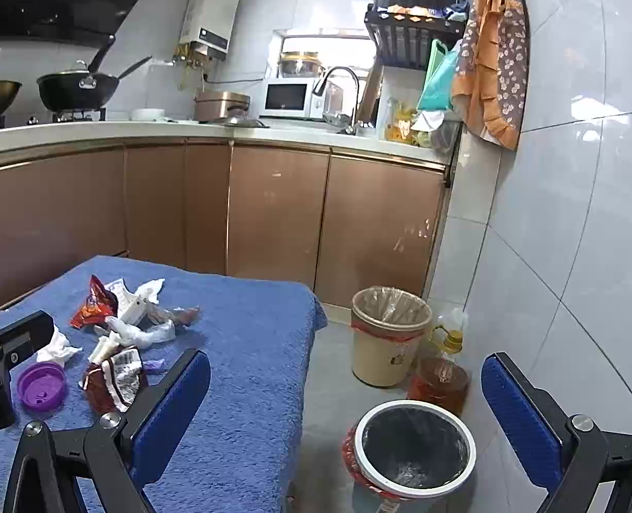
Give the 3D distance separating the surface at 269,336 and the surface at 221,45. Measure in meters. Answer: 1.84m
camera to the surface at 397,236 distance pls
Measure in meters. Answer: 1.23m
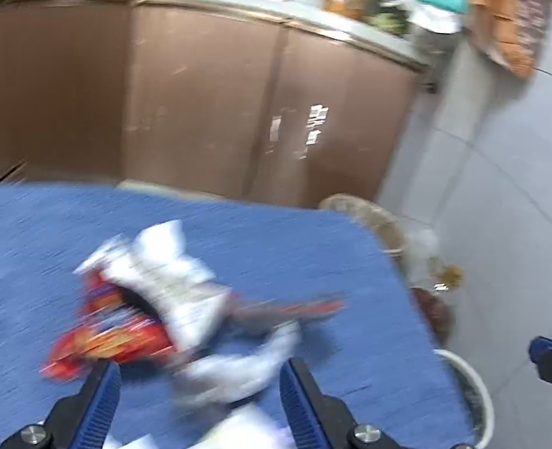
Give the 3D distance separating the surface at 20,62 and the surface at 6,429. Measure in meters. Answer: 0.58m
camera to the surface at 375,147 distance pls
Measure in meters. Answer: 1.17m
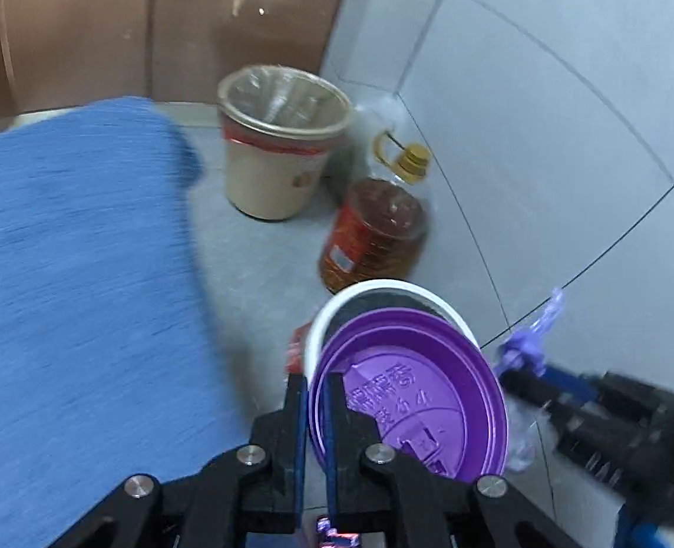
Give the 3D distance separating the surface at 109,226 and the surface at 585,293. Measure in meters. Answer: 0.45m
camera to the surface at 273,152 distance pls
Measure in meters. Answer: 0.64m
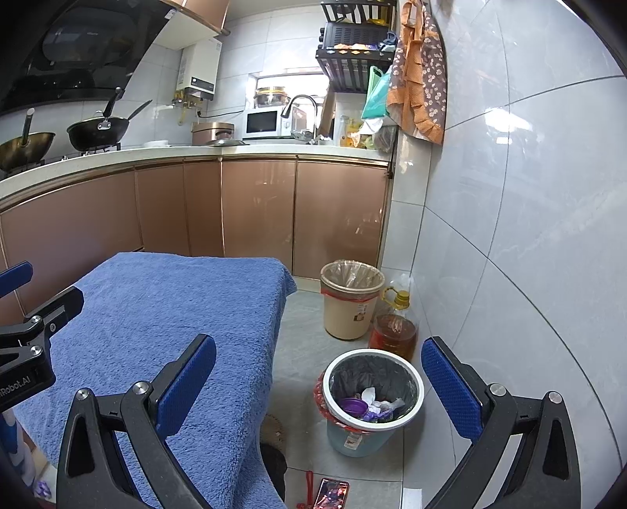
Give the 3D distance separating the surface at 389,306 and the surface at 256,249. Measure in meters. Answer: 0.86m
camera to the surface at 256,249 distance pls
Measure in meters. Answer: 1.37m
